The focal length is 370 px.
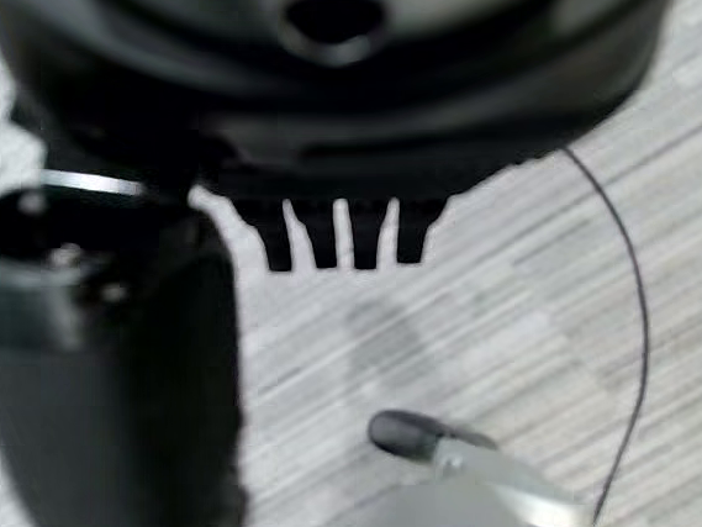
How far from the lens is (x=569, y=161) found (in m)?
0.63

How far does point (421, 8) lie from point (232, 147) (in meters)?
0.04

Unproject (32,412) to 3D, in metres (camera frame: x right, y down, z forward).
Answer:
(-0.066, 0.031, 0.077)

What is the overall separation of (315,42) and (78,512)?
11.1 cm

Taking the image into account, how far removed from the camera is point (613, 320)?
569mm

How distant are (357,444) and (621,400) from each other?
406 mm

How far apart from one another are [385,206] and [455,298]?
526mm

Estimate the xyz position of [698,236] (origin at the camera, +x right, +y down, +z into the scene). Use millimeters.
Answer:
(536, -41, 572)

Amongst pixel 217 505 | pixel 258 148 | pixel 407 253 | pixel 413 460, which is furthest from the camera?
pixel 413 460

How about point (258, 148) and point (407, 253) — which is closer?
point (258, 148)

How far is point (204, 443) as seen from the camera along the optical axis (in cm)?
10.1

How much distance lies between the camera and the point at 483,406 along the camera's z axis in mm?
571

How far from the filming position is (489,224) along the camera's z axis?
0.63 meters

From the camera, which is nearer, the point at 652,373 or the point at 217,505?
the point at 217,505

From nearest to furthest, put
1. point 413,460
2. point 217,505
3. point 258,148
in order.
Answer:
1. point 258,148
2. point 217,505
3. point 413,460

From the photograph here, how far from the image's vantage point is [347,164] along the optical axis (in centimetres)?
7.4

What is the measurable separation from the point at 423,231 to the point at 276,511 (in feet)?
2.07

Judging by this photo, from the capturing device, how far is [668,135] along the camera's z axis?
608 millimetres

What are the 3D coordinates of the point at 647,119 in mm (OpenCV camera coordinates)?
(485, -236, 619)

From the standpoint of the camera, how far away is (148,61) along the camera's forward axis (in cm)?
5.0

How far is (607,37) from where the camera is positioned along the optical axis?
2.08 inches

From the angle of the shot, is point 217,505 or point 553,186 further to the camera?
point 553,186

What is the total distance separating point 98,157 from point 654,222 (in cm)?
73.7
